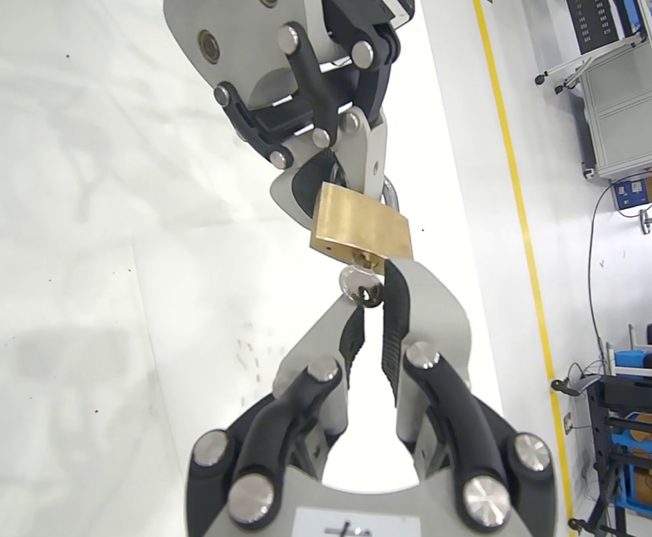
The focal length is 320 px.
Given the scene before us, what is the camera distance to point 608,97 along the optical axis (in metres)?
2.488

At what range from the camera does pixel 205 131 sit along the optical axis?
306 mm

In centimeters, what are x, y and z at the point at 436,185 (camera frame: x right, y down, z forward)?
(16.4, -12.2, 45.1)

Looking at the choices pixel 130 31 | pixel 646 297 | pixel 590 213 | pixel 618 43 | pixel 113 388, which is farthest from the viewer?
pixel 646 297

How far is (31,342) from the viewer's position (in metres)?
0.235

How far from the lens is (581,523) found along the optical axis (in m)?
1.757

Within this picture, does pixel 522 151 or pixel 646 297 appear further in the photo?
pixel 646 297

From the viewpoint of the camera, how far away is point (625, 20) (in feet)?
6.333

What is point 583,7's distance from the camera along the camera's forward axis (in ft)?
7.008

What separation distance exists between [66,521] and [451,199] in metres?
0.539

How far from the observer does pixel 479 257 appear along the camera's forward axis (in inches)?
67.39

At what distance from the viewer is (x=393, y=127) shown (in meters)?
0.421

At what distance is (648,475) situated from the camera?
6.435 ft

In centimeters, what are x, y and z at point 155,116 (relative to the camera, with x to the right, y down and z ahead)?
(-14.6, -13.2, 28.9)

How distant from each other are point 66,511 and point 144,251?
206 millimetres

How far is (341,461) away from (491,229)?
71.73 inches

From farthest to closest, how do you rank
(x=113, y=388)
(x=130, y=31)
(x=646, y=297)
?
(x=646, y=297) → (x=130, y=31) → (x=113, y=388)

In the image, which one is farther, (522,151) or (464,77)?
(522,151)

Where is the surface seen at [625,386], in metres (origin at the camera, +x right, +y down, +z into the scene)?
(1.864, 0.730, 1.690)

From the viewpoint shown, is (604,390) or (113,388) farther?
(604,390)

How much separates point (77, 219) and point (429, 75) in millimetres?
480

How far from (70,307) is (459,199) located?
0.478 metres

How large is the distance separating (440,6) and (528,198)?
1336 mm
